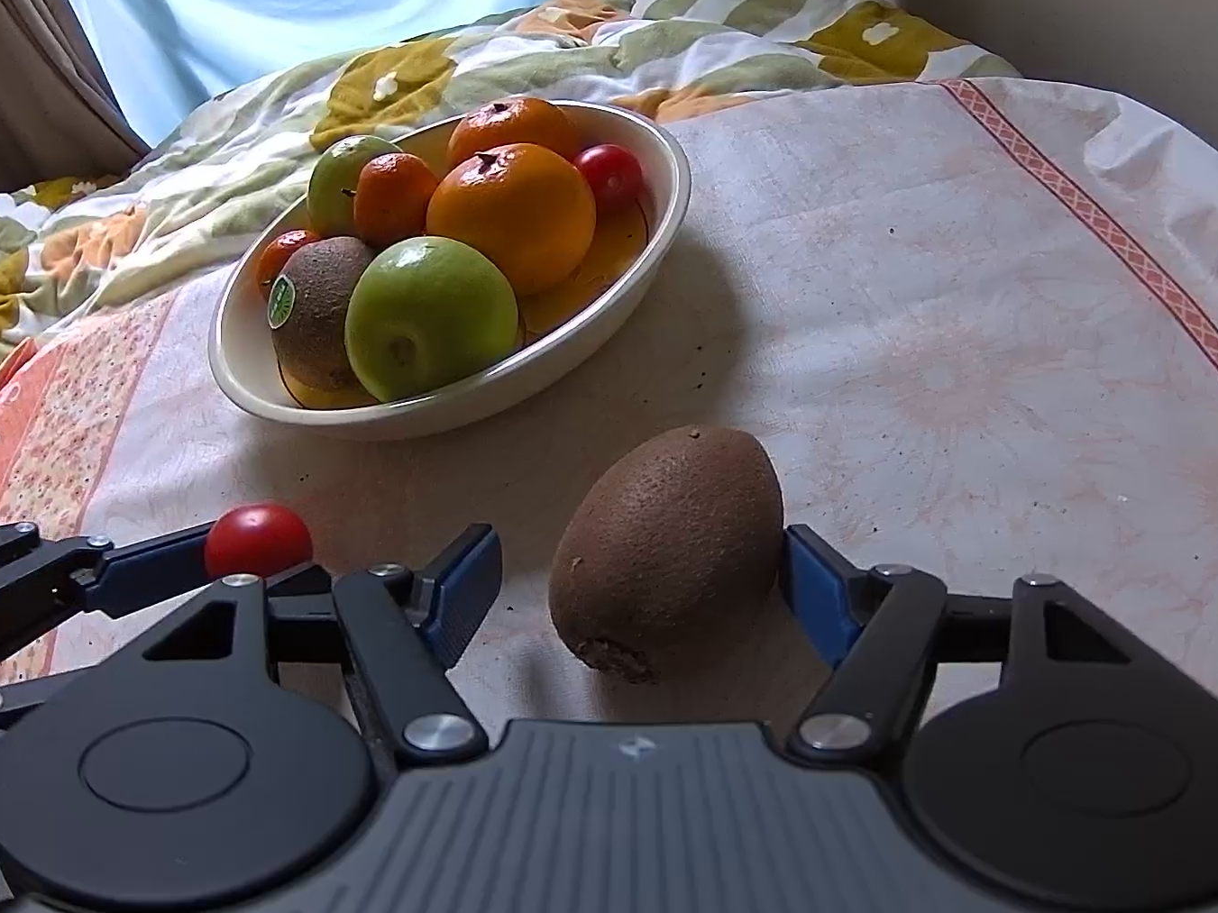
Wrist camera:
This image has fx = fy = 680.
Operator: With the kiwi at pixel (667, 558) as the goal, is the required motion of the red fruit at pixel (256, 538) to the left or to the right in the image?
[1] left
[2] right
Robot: [2]
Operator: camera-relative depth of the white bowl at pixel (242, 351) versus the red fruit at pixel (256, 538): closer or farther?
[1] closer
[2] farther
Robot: [2]
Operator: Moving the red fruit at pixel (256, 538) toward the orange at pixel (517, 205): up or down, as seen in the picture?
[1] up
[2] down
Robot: [1]
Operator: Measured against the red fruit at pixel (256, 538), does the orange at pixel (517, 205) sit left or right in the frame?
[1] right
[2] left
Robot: [1]
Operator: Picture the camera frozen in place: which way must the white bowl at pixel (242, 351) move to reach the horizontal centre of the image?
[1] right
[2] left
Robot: [1]
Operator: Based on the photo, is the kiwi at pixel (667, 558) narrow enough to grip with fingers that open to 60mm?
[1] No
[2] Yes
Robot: [2]
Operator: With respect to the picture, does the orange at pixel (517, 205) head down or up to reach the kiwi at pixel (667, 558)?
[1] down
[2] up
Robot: [1]
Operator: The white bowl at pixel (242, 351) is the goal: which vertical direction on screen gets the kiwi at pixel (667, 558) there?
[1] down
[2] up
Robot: [2]
